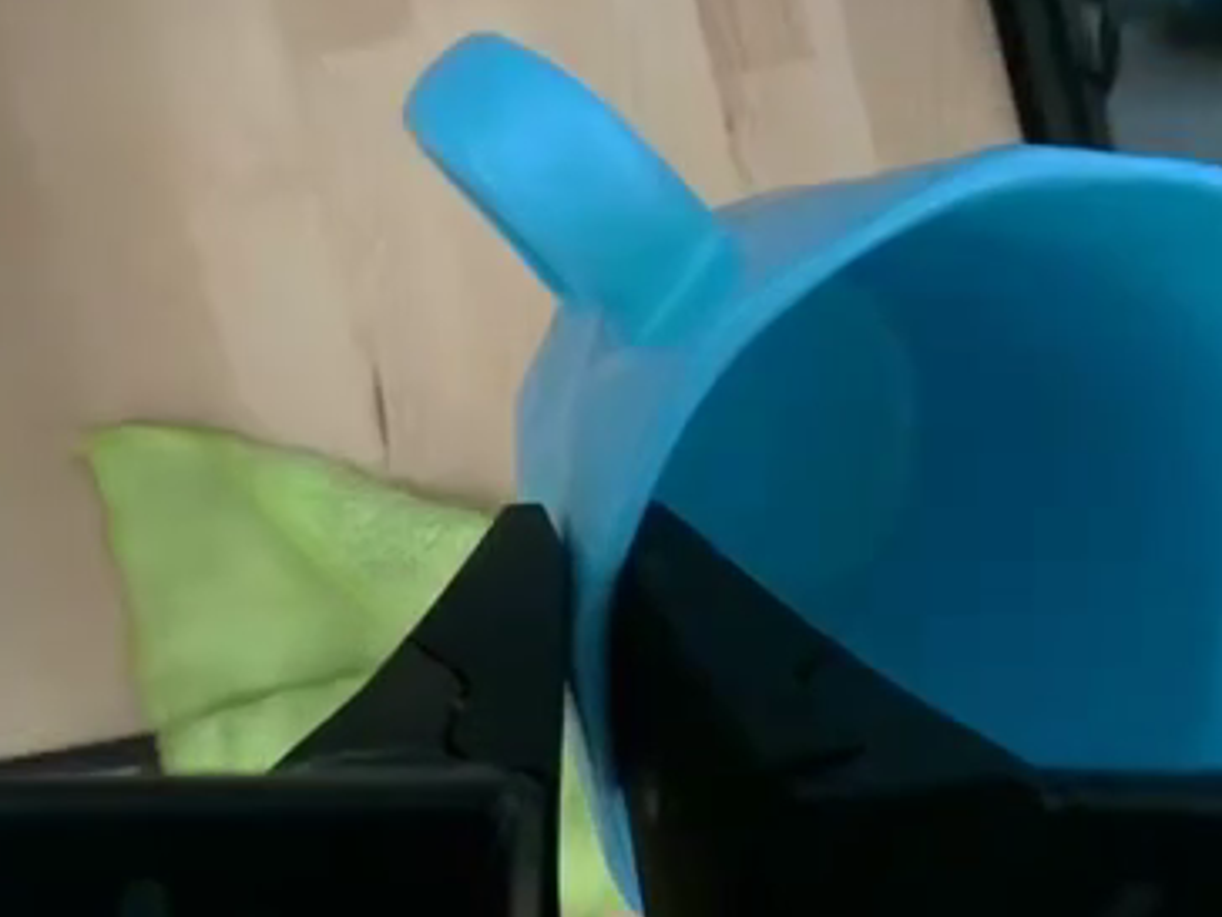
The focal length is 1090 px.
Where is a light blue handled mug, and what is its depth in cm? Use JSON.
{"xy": [1042, 394], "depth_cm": 13.7}
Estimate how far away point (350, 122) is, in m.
0.373
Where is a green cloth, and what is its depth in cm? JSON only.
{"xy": [290, 562], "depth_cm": 37.2}
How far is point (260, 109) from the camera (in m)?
0.374
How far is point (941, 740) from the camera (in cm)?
6.1
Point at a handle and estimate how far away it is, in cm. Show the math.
Pixel: (626, 246)
Endpoints: (510, 240), (631, 128)
Span in pixels = √((631 - 510)² + (240 - 128)²) = 165 px
Real span ≈ 1.5 cm
Distance = focal length × real span / span in pixels = 1090 × 1.5 / 165 = 9.9 cm
